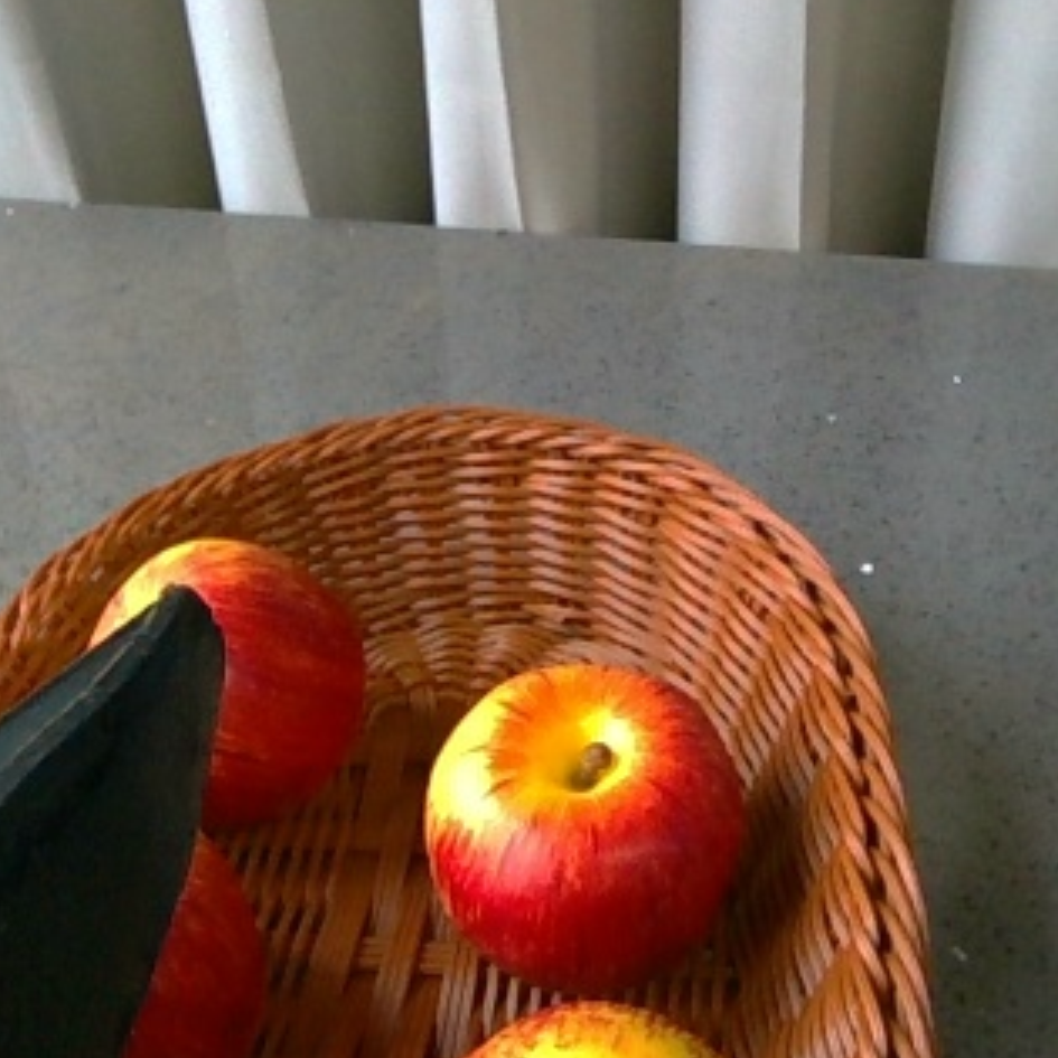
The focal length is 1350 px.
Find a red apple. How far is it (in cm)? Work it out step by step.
Pixel: (582, 807)
Endpoints: (428, 829), (743, 829)
Size in the image = 743 − 428 = 315 px
True size ≈ 7.0 cm
Distance from the camera = focal length × true size / size in the image = 1350 × 7.0 / 315 = 30.0 cm
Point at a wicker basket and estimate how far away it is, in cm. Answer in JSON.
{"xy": [492, 539], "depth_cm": 43.5}
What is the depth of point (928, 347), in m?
0.613
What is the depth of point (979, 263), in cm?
68.6
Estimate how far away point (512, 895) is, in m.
0.284
